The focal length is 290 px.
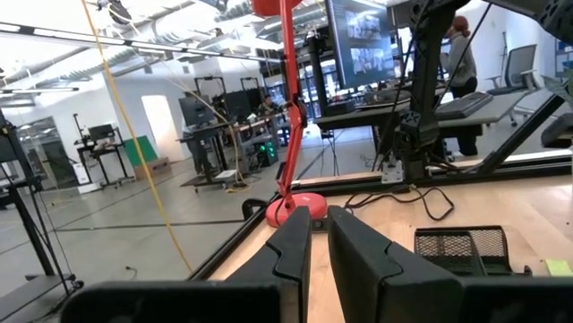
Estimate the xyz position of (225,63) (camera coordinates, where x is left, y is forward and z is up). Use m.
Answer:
(1.204, 5.479, 1.917)

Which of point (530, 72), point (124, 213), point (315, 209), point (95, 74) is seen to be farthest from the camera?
point (95, 74)

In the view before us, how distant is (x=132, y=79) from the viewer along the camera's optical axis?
5242 mm

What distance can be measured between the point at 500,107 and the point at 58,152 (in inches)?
256.93

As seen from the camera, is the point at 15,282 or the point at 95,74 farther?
the point at 95,74

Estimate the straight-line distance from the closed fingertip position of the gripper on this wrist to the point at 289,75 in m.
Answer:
0.408

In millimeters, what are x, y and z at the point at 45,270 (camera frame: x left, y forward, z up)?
(1991, 2347, -863)

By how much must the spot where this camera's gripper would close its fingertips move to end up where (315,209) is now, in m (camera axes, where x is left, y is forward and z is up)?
(-0.049, 0.535, -0.080)

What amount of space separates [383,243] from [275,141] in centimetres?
509.9

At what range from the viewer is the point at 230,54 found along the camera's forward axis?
5316mm

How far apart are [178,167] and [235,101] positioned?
204.5 cm

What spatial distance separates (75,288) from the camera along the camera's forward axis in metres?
2.300

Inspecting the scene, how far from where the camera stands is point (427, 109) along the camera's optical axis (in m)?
0.634

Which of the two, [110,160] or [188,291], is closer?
[188,291]

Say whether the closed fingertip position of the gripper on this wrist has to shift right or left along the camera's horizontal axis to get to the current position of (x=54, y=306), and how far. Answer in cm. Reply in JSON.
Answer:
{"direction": "left", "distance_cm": 171.2}

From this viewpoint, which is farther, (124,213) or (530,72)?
(124,213)

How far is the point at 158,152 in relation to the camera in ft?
18.388

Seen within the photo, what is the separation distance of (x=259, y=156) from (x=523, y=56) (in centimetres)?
373.8

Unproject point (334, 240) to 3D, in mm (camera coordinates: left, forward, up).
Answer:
(-15, 94, -25)

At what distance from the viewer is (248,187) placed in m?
4.039

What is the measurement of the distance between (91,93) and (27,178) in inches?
154.06

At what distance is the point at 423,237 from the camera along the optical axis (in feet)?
1.190

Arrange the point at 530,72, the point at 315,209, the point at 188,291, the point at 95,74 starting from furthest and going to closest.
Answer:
1. the point at 95,74
2. the point at 530,72
3. the point at 315,209
4. the point at 188,291

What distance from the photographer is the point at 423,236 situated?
0.363m

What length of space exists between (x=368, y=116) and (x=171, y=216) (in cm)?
303.9

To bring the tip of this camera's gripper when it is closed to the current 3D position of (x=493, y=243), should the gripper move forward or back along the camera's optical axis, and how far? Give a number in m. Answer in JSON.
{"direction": "forward", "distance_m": 0.254}

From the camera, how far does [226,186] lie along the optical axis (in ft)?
14.213
